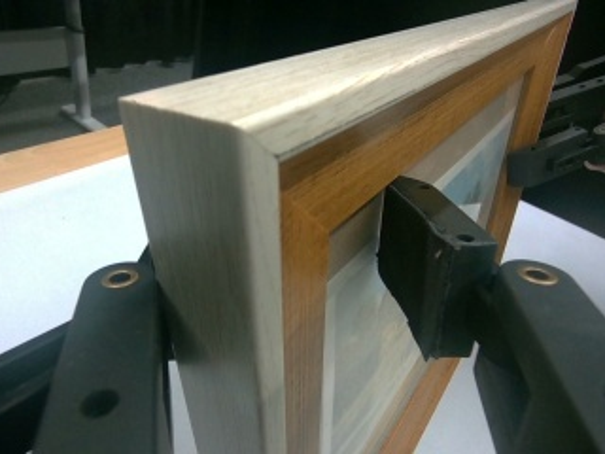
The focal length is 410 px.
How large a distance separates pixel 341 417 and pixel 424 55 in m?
0.10

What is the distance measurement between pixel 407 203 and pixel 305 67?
34 mm

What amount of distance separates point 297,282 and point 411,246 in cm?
2.9

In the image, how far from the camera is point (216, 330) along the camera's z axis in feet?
0.23

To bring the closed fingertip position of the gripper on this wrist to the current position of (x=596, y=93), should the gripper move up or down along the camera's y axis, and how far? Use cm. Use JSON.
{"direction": "up", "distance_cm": 7.4}

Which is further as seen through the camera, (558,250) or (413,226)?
(558,250)

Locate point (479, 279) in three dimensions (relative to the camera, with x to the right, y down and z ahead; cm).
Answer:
(3.3, 1.0, 7.8)

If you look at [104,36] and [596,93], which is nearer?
[596,93]

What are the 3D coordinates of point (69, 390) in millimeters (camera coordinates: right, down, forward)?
(-31, 21, 52)

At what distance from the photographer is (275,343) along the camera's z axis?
67 millimetres

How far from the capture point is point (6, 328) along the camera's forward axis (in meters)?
0.23

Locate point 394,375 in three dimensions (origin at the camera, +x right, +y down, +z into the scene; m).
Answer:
(0.037, 0.060, 0.167)

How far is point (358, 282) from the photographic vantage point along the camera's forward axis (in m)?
0.10

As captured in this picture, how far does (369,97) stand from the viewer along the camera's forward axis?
0.236ft

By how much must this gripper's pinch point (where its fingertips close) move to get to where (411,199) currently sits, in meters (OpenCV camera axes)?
(0.024, -0.001, -0.020)

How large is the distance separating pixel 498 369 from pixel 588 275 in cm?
42.6

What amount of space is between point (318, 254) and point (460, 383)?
9.92 inches

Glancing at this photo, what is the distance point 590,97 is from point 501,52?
0.436 ft

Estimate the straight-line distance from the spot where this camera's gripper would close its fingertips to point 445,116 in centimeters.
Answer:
4.9

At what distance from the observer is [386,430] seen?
18.3cm

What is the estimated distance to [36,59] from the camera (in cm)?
147.6

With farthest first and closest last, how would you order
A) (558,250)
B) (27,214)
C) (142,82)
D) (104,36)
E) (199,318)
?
(142,82) > (104,36) > (558,250) > (27,214) > (199,318)

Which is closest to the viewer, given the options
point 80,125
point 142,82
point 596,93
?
point 596,93

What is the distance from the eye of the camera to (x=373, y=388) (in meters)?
0.14

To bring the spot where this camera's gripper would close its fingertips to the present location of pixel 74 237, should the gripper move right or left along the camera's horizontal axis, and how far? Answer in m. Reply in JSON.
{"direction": "left", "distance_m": 0.174}

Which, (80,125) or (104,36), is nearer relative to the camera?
(80,125)

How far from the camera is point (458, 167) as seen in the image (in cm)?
15.8
